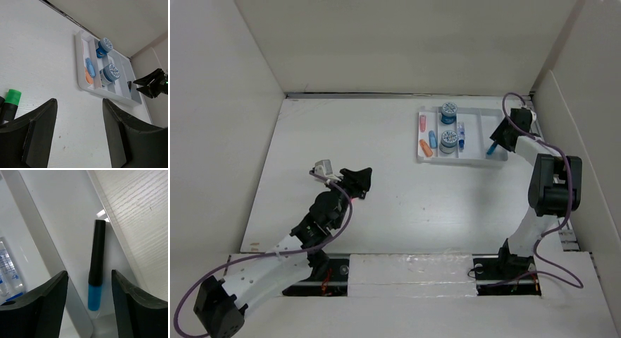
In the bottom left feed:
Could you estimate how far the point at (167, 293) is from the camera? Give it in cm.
17.7 cm.

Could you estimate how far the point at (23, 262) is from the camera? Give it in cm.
23.8 cm.

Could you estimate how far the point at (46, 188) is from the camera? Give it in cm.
21.2 cm.

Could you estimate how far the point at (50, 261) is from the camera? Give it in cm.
19.6 cm.

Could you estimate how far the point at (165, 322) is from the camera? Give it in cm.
4.1 cm.

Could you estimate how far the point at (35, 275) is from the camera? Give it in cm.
23.4 cm.

